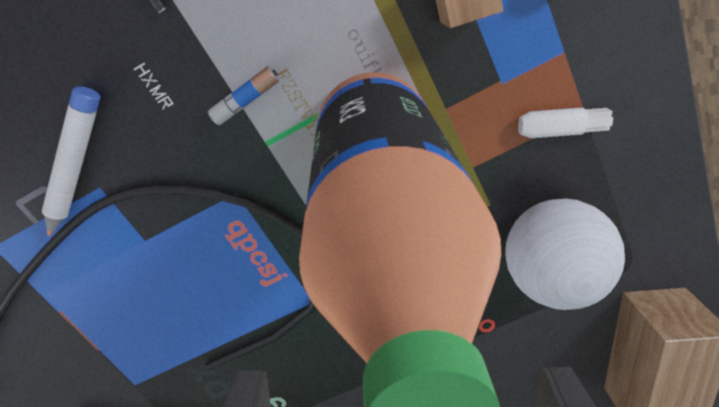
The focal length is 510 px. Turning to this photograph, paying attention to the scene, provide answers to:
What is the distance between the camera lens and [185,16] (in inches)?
10.72

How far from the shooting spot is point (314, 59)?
0.285m

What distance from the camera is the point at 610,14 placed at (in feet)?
0.920

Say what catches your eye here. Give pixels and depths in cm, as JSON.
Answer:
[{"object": "plug", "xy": [564, 122], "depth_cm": 29.4}, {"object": "marker", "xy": [69, 155], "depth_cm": 29.0}, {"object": "ball", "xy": [565, 253], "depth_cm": 27.6}, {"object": "battery", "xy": [243, 95], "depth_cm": 28.1}, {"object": "block", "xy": [664, 351], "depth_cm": 32.0}, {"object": "bottle", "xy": [398, 247], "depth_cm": 13.8}]

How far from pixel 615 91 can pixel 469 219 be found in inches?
7.99

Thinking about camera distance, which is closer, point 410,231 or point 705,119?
point 410,231

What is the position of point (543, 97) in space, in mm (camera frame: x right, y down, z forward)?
(109, -63, 299)

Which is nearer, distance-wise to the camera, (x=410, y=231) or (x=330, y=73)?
(x=410, y=231)

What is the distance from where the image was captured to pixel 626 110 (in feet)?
1.000

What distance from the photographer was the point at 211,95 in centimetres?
29.1

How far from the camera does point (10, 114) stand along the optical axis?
0.292 m

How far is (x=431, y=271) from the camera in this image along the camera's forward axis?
0.437 ft

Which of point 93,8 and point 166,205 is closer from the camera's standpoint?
point 93,8

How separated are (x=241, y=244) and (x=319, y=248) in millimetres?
192

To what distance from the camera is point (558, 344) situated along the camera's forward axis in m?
0.383

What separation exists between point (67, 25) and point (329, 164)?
0.621ft

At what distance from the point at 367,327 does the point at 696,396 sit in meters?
0.321

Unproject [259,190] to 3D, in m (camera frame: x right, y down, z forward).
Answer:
(-0.063, -0.008, 0.318)
